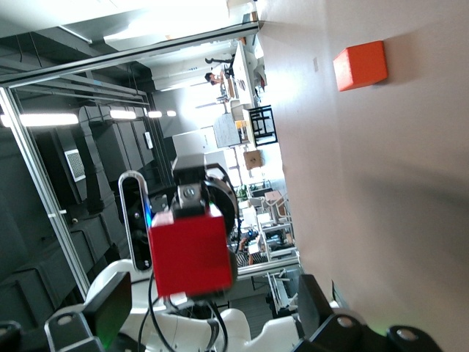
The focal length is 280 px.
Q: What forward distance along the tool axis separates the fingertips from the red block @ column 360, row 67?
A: Something like 224 millimeters.
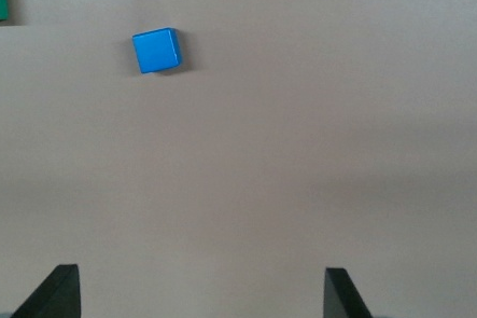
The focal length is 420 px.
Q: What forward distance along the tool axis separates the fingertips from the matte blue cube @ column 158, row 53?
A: Something like 380 millimeters.
